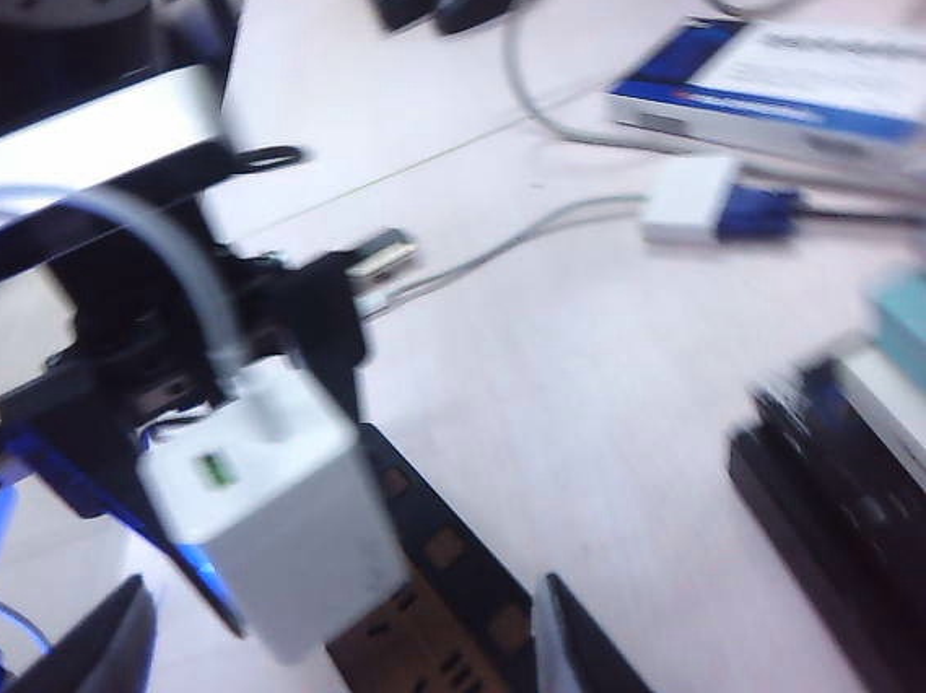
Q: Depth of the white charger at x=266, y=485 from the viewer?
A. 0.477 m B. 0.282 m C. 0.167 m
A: C
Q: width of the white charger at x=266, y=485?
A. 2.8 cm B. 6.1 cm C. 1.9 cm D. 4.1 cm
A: D
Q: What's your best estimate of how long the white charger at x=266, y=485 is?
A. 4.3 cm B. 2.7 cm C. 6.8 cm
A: C
